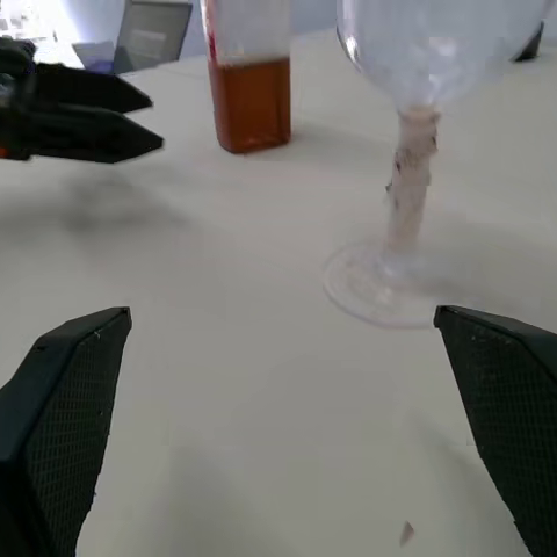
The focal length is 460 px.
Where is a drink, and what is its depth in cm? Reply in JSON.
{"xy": [252, 92], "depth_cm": 33.4}
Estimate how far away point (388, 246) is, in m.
0.200
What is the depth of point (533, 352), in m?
0.072
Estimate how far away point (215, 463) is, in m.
0.137
